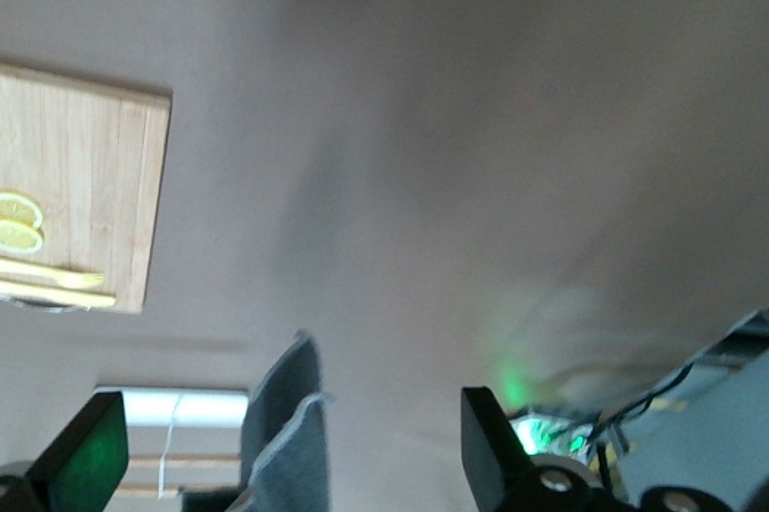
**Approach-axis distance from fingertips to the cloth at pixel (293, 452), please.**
16.0 centimetres

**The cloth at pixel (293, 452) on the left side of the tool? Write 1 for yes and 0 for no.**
1

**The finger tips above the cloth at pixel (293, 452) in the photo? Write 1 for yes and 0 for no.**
1

